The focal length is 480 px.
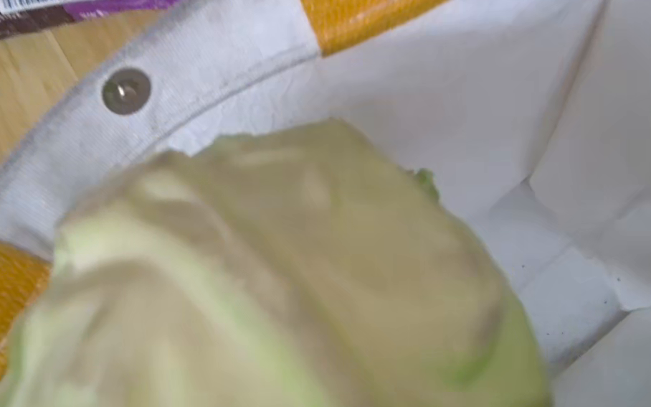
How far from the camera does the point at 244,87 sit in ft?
0.47

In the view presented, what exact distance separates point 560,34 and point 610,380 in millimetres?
160

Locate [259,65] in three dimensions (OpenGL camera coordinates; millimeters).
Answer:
(-19, 36, -140)

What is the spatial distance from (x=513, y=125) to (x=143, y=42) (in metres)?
0.16

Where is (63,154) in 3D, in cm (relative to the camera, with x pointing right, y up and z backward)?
(-7.3, 1.2, -12.8)

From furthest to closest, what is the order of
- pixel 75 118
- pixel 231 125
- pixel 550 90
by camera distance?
pixel 550 90 > pixel 231 125 > pixel 75 118

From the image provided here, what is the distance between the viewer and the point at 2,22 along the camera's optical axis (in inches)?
7.26

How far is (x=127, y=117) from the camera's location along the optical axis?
0.14m

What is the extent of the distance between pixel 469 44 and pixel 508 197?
0.17m

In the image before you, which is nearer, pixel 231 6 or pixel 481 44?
pixel 231 6

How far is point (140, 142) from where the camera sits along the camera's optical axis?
141 millimetres

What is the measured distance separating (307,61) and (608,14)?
97 millimetres

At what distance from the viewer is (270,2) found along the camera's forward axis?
0.13 meters

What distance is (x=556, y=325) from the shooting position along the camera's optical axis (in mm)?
279

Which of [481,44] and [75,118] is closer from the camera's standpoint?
[75,118]

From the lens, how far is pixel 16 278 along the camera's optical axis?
0.12 metres

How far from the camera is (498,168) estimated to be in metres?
0.27
